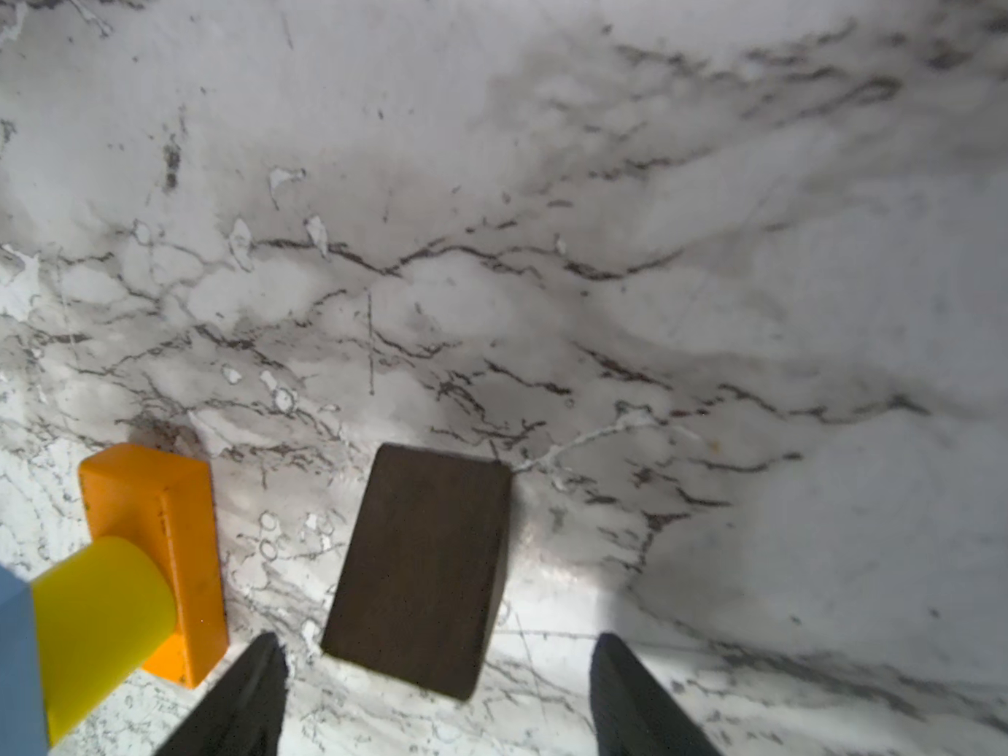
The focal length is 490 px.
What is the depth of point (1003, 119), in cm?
6.2
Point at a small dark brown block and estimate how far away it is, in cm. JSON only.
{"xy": [413, 609], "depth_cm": 8.8}
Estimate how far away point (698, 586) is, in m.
0.092
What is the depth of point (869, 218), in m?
0.069
